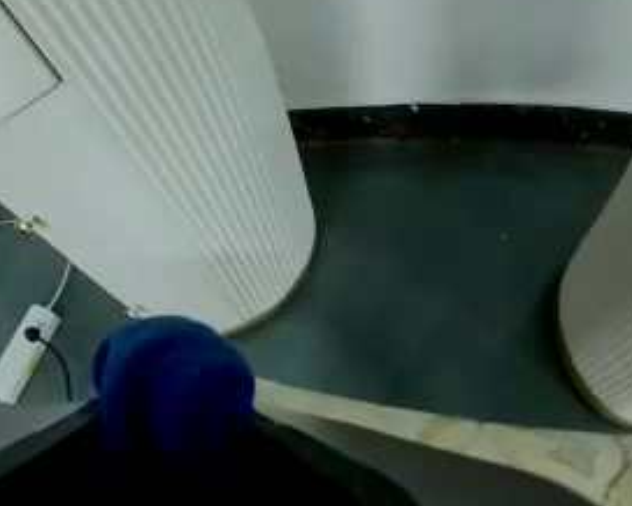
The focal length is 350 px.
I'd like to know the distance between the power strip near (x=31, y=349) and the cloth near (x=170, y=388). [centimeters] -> 75.4 cm
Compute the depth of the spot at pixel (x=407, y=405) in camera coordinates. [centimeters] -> 51.0 cm
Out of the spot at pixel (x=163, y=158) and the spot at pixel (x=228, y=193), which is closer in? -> The spot at pixel (x=163, y=158)
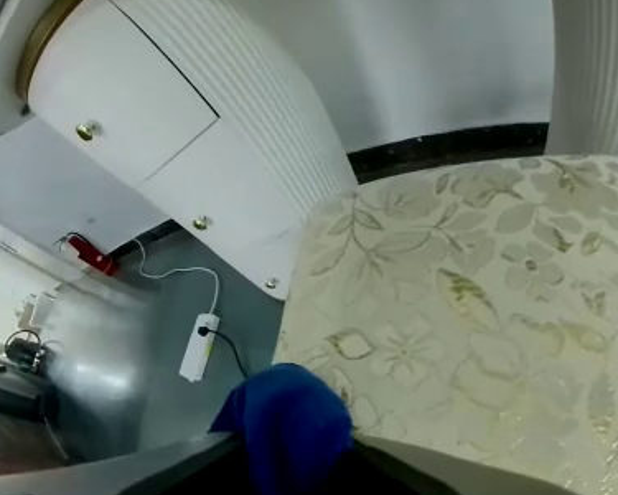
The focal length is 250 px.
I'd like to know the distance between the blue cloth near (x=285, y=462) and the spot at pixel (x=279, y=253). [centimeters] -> 45.0 cm
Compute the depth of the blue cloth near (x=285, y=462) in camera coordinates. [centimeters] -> 6.8 cm
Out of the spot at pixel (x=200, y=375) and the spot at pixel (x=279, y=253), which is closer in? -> The spot at pixel (x=279, y=253)
